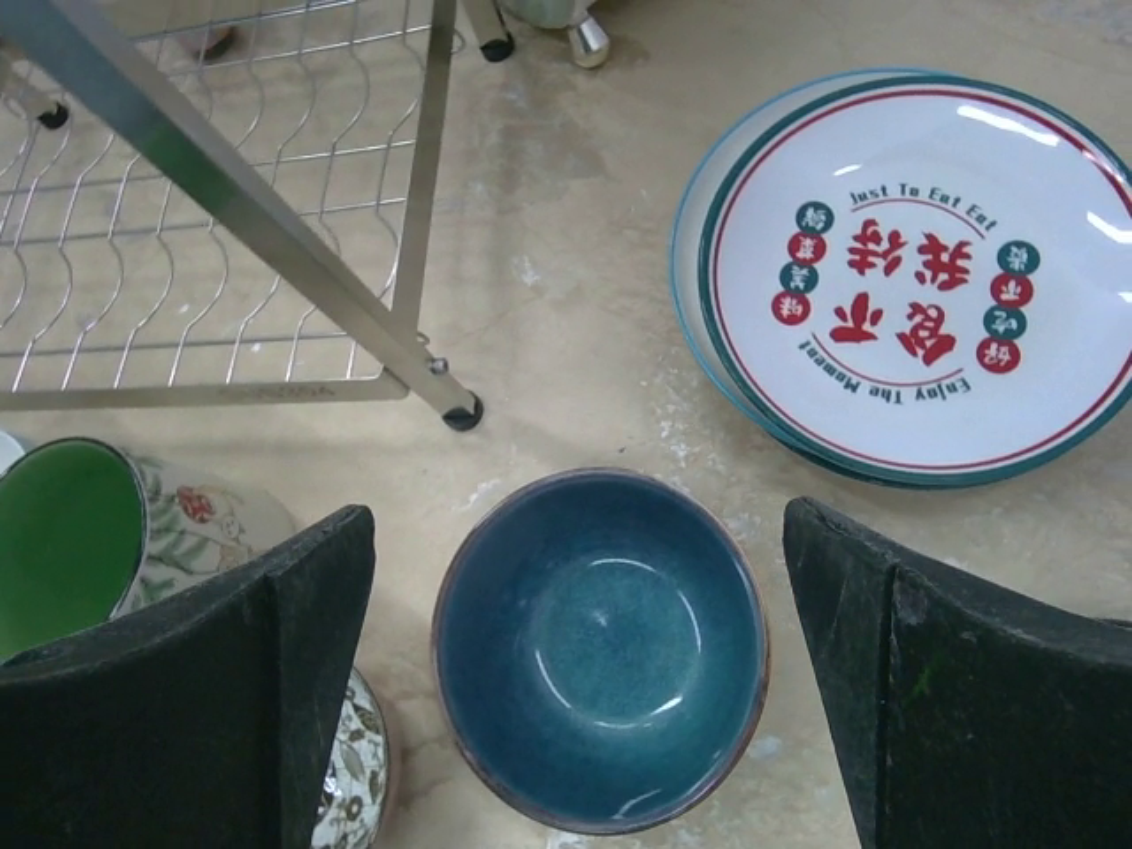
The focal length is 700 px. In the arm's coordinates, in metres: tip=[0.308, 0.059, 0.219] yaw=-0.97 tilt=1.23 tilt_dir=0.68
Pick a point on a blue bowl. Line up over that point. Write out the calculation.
Blue bowl: at (604, 650)
Where the gripper would land: (672, 596)
Error right in the picture: about -0.034 m
Error up in the picture: about -0.024 m
Picture right, in the arm's axes = (cos(yaw), sin(yaw)) = (cos(-0.97), sin(-0.97)) = (0.565, -0.825)
Picture up, in the arm's axes = (-sin(yaw), cos(yaw)) = (0.825, 0.565)
Move = error right * picture right + error up * picture up = -0.034 * (0.565, -0.825) + (-0.024) * (0.825, 0.565) = (-0.039, 0.014) m
Goal = tip + move = (0.308, 0.059) + (-0.039, 0.014) = (0.269, 0.073) m
Length of the move = sqrt((-0.039)^2 + 0.014^2) = 0.041 m
Lined up to begin with (within 0.02 m)? 0.041 >= 0.02, so no
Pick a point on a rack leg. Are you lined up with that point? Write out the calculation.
Rack leg: at (497, 43)
Where the gripper would land: (672, 596)
Error right in the picture: about -0.097 m
Error up in the picture: about 0.362 m
Picture right, in the arm's axes = (cos(yaw), sin(yaw)) = (cos(-0.97), sin(-0.97)) = (0.565, -0.825)
Picture up, in the arm's axes = (-sin(yaw), cos(yaw)) = (0.825, 0.565)
Move = error right * picture right + error up * picture up = -0.097 * (0.565, -0.825) + 0.362 * (0.825, 0.565) = (0.244, 0.285) m
Goal = tip + move = (0.308, 0.059) + (0.244, 0.285) = (0.552, 0.344) m
Length of the move = sqrt(0.244^2 + 0.285^2) = 0.375 m
Lined up (within 0.02 m)? 0.375 >= 0.02, so no
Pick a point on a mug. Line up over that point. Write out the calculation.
Mug: at (112, 529)
Where the gripper would land: (672, 596)
Error right in the picture: about -0.296 m
Error up in the picture: about 0.038 m
Picture right, in the arm's axes = (cos(yaw), sin(yaw)) = (cos(-0.97), sin(-0.97)) = (0.565, -0.825)
Picture up, in the arm's axes = (-sin(yaw), cos(yaw)) = (0.825, 0.565)
Move = error right * picture right + error up * picture up = -0.296 * (0.565, -0.825) + 0.038 * (0.825, 0.565) = (-0.136, 0.266) m
Goal = tip + move = (0.308, 0.059) + (-0.136, 0.266) = (0.172, 0.325) m
Length of the move = sqrt((-0.136)^2 + 0.266^2) = 0.299 m
Lined up to begin with (within 0.02 m)? 0.299 >= 0.02, so no
